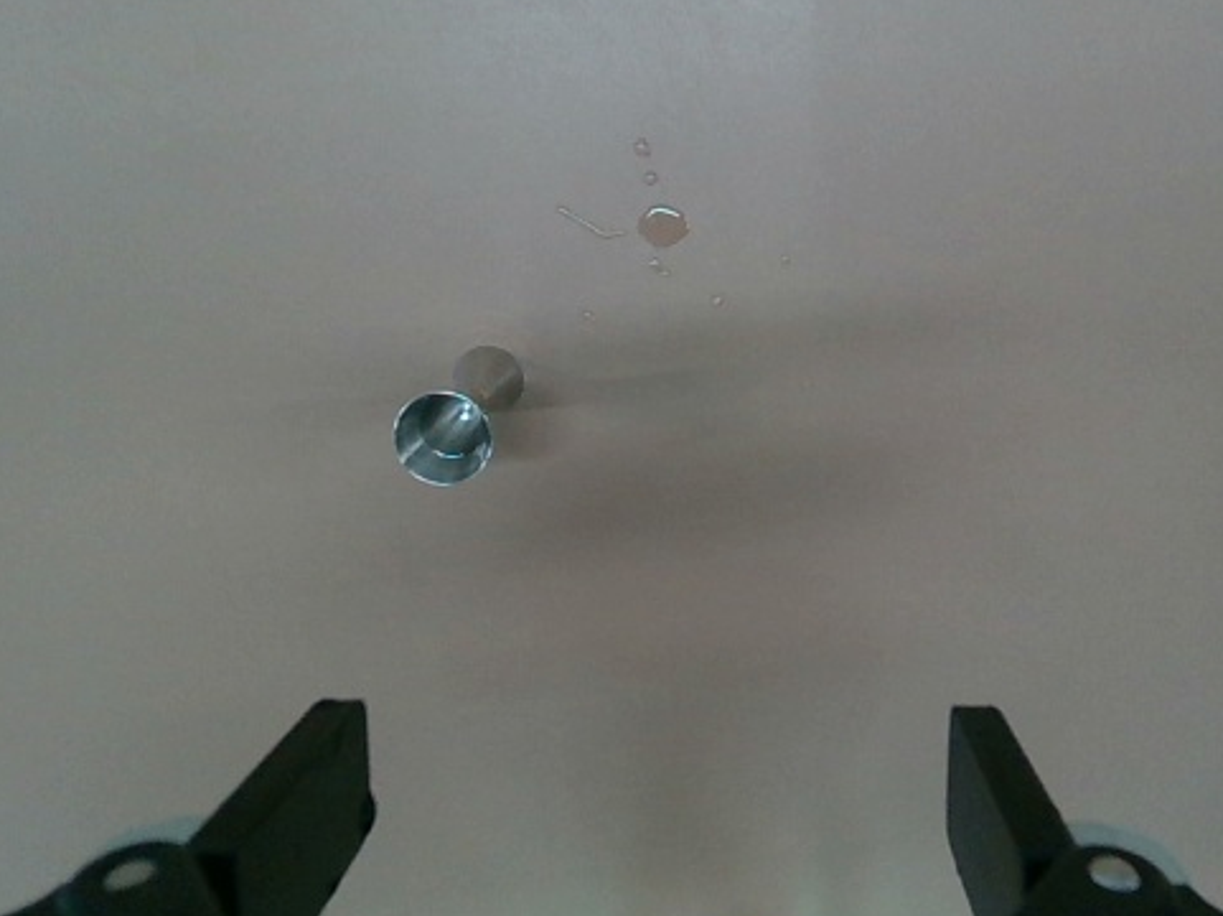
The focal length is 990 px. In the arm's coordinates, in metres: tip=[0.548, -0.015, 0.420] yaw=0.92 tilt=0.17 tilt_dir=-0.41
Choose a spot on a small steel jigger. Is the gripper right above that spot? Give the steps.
Small steel jigger: at (443, 431)
Going straight down, the gripper lands at: (677, 271)
Error right in the picture ≈ -0.119 m
Error up in the picture ≈ -0.060 m
Picture right, in the arm's axes = (cos(yaw), sin(yaw)) = (cos(0.92), sin(0.92)) = (0.606, 0.796)
Picture up, in the arm's axes = (-sin(yaw), cos(yaw)) = (-0.796, 0.606)
Move = error right · picture right + error up · picture up = -0.119 · (0.606, 0.796) + (-0.060) · (-0.796, 0.606) = (-0.024, -0.131) m
Target = tip + move = (0.548, -0.015) + (-0.024, -0.131) = (0.524, -0.146) m
Length of the move = √((-0.024)² + (-0.131)²) = 0.133 m
Lined up (within 0.02 m)? 0.133 ≥ 0.02, so no
